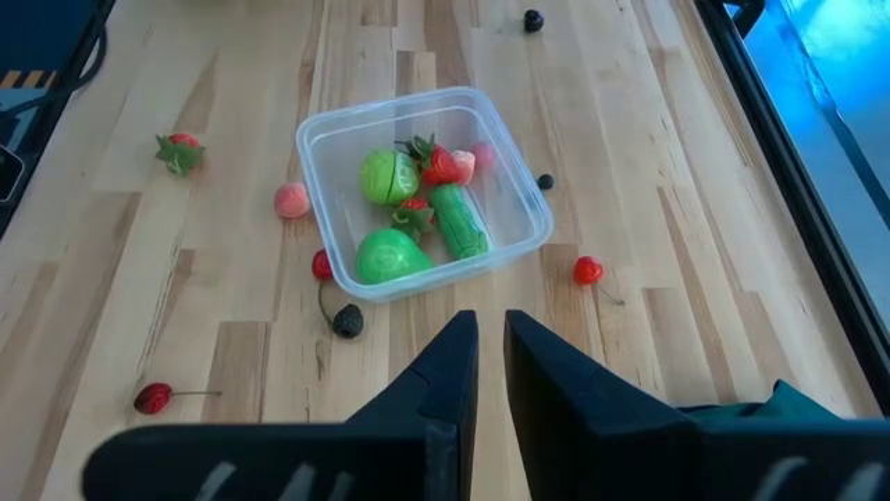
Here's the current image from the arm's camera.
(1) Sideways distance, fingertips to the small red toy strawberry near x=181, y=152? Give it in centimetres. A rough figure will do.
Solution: 25 cm to the left
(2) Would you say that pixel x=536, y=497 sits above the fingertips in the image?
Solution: No
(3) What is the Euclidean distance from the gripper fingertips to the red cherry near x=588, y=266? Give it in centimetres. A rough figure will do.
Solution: Approximately 30 cm
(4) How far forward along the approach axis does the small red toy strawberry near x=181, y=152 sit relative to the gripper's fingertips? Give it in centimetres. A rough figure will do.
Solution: Approximately 31 cm
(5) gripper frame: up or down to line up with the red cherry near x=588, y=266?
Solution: Down
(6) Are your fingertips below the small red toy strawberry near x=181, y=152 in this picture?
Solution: Yes
